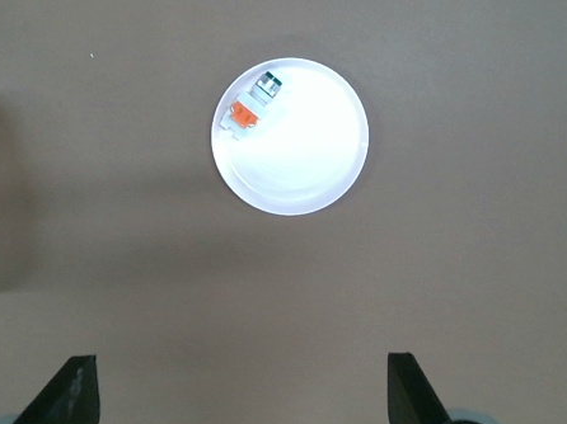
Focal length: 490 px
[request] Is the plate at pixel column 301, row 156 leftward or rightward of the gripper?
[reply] Hmm, right.
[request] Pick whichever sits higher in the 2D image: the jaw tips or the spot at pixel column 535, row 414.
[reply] The jaw tips are higher in the 2D image.
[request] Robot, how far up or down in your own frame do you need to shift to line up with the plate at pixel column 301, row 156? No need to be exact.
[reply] The plate at pixel column 301, row 156 is 0.04 m up.
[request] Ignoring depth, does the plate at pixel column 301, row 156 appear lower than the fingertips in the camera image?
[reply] No.
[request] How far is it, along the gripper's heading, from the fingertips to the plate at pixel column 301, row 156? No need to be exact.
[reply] Approximately 0.44 m.
